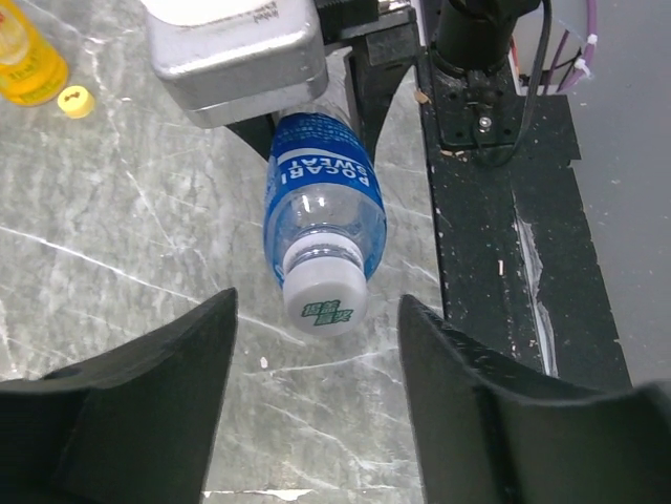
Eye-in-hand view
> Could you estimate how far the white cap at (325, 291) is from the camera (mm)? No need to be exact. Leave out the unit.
135
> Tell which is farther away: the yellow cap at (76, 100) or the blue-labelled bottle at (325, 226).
yellow cap
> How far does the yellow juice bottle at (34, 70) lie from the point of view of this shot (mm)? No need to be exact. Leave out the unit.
375
